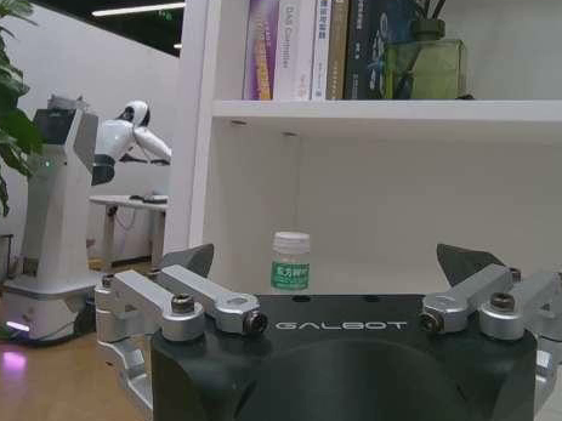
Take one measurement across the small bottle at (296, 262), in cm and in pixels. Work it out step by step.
Real span ≈ 3.8 cm
Endpoints: (274, 261), (309, 263)
Apparent span = √((309 - 274)² + (263 - 261)²) = 35 px
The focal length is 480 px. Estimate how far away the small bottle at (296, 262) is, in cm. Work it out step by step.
Depth = focal length × real span / apparent span = 480 × 3.8 / 35 = 52.1 cm
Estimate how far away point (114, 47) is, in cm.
443.8
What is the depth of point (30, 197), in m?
2.614
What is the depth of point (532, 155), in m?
0.611
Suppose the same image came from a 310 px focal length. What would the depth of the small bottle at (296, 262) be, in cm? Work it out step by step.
Depth = focal length × real span / apparent span = 310 × 3.8 / 35 = 33.7 cm
